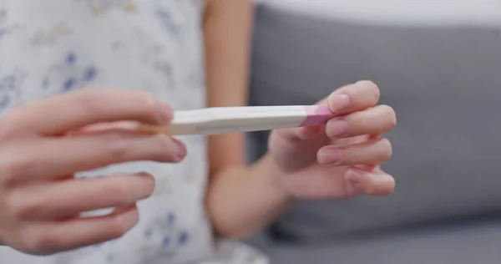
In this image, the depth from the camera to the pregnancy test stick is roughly 43 cm.
